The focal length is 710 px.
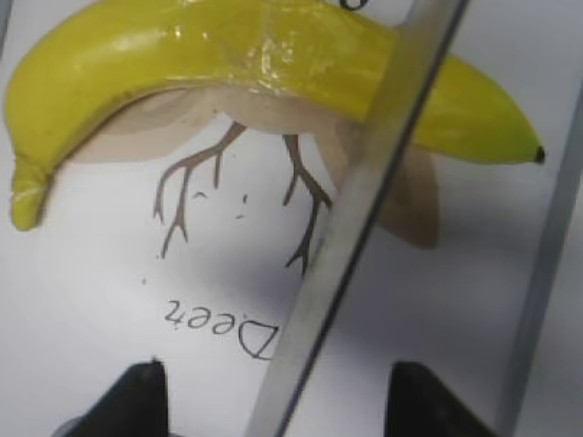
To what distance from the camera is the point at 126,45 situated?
0.724ft

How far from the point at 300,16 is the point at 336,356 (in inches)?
4.78

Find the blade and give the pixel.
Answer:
(362, 223)

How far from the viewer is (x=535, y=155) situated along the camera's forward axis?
9.29 inches

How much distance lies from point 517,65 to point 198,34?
11.3cm

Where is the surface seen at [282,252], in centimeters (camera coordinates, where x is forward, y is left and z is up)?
(25.8, 0.3, -1.2)

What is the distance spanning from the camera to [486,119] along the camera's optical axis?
0.744 ft

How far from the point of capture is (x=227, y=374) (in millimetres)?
263

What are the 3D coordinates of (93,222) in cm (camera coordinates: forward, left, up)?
(25.9, 7.3, -0.1)

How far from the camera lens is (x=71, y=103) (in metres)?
0.228

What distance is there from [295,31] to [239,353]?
0.118 metres

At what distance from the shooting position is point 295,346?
0.254 metres

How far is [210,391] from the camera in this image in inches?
10.36

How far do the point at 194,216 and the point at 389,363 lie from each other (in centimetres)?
9.0

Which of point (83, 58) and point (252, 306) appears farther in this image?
point (252, 306)

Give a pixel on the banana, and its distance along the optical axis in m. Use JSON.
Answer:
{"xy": [216, 47], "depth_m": 0.220}

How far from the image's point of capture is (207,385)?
0.863 ft

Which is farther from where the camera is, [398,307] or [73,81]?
[398,307]
